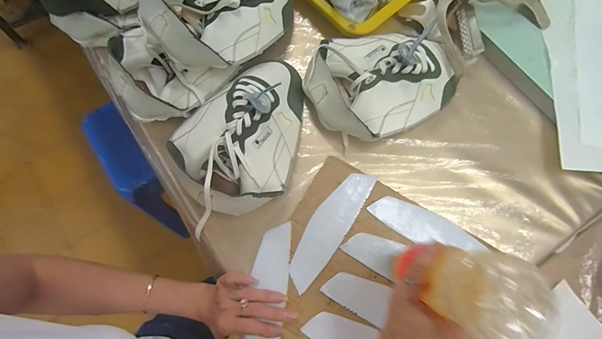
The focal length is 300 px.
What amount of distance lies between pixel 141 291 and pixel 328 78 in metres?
0.379

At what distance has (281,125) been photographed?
42.5cm

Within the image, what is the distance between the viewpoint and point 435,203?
421mm

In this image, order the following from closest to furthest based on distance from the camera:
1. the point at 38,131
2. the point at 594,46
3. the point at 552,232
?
the point at 552,232 → the point at 594,46 → the point at 38,131

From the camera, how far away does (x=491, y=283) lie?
7.63 inches

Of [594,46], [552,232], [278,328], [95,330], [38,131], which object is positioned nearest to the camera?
[95,330]

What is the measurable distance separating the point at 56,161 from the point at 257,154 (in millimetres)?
1157

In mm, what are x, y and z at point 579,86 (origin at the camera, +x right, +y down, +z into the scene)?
(410, -123, 442)

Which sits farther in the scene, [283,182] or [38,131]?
[38,131]

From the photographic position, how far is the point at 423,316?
274 mm

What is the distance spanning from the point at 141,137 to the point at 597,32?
0.726 m

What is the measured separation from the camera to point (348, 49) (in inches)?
17.83

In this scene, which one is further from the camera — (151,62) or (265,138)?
(151,62)

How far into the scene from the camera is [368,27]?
1.508ft

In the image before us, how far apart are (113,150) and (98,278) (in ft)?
1.447

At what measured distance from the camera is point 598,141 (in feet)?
1.361

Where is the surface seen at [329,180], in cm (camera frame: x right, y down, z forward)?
(4.0, 1.6, 42.7)

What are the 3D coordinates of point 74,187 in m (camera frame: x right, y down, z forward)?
(-0.878, 0.070, 1.161)

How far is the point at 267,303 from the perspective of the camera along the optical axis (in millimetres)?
371

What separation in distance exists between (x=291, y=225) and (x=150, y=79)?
1.044 feet

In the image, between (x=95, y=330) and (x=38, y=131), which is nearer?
(x=95, y=330)

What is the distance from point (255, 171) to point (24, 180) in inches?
49.32

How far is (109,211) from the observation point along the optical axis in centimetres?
116.0
